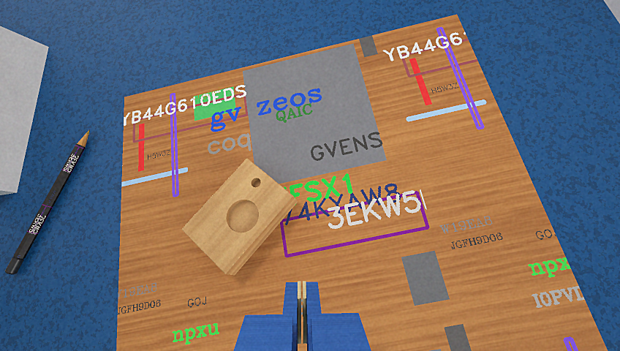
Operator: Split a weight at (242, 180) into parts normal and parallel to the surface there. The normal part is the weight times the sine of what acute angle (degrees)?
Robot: Approx. 90°.
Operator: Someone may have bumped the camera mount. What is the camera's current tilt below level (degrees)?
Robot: Approx. 69°.
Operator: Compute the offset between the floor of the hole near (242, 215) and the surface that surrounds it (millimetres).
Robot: Approx. 4 mm.
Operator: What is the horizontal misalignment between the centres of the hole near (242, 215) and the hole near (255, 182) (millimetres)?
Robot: Approx. 24 mm.
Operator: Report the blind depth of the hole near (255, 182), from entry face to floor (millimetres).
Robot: Approx. 5 mm.
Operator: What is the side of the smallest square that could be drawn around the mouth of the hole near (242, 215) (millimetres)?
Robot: Approx. 22 mm.
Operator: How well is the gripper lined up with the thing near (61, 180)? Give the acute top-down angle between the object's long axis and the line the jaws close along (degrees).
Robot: Approx. 72°.
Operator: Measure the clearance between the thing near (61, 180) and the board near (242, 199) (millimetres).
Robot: Approx. 118 mm.
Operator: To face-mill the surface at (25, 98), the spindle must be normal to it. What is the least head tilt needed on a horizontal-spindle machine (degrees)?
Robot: Approx. 28°.
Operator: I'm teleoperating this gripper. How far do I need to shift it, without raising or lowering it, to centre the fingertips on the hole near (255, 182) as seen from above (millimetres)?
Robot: Approx. 83 mm.
